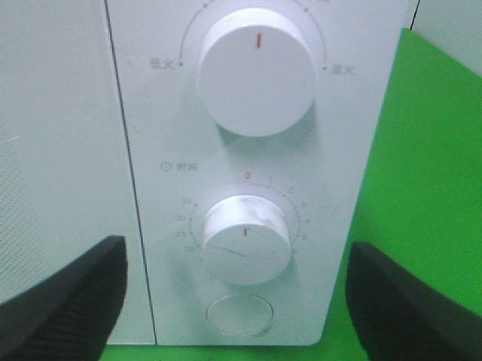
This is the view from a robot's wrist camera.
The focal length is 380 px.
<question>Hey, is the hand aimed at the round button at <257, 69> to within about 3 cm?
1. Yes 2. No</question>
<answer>2</answer>
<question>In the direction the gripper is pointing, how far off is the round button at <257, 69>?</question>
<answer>14 mm.</answer>
